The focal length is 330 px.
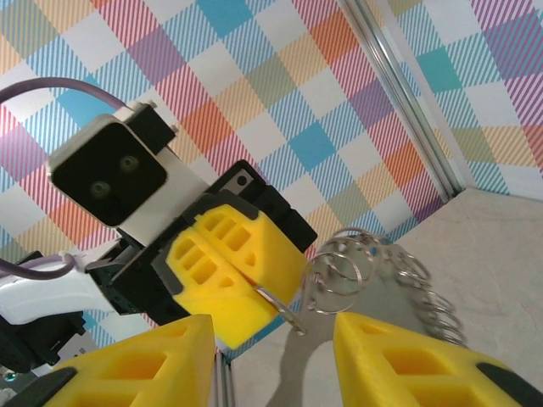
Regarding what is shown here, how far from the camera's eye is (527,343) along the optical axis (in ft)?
1.425

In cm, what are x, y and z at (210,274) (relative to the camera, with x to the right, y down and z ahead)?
(-2.3, 2.8, 13.4)

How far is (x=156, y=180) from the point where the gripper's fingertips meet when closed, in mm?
109

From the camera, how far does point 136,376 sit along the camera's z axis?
0.238 feet

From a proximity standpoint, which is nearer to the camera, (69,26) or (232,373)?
(69,26)

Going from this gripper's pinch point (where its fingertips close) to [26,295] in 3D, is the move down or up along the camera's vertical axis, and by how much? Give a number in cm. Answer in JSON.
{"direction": "down", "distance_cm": 6.2}

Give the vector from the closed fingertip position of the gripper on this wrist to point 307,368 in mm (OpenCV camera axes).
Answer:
(74, 274, 532)

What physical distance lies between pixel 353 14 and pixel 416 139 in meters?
0.327

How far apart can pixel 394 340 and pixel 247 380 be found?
713mm

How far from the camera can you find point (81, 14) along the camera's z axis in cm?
65.1

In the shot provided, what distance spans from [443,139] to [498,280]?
14.58 inches

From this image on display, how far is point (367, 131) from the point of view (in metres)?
0.801

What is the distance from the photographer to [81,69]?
2.194ft

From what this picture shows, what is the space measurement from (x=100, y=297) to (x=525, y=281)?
23.21 inches

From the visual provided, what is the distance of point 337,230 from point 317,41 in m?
0.443

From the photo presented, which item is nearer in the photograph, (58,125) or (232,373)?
(58,125)

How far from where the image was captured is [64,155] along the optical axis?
0.147 metres

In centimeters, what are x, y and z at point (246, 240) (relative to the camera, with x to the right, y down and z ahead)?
(-0.9, 1.5, 14.0)

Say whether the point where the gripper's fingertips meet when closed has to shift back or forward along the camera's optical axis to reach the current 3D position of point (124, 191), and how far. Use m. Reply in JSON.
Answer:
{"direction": "forward", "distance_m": 0.071}

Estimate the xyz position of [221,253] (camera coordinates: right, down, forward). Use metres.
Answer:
(-0.019, 0.020, 0.137)

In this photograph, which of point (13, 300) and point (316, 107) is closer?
point (13, 300)

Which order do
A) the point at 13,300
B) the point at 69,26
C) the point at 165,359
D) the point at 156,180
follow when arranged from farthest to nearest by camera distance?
the point at 69,26 → the point at 13,300 → the point at 156,180 → the point at 165,359

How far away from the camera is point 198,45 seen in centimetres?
69.9

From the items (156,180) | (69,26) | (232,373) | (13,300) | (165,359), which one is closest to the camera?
(165,359)

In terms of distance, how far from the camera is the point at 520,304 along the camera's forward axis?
0.482 metres

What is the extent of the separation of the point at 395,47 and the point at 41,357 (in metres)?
0.829

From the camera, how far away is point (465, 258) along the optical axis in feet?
2.036
